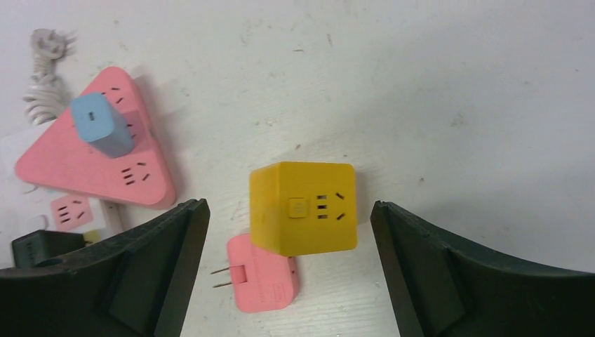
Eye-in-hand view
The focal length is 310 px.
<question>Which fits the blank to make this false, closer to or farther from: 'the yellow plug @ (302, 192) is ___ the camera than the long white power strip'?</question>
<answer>Farther from.</answer>
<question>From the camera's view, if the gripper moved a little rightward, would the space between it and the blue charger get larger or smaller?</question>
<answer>Larger.</answer>
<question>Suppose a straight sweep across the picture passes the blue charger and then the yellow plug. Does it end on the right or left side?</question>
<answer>Right.</answer>
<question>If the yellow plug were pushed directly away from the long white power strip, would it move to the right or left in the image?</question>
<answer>Right.</answer>
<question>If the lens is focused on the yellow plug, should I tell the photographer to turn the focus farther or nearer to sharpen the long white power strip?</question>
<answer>Farther.</answer>
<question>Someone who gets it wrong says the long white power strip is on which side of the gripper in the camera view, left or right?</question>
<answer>Right.</answer>
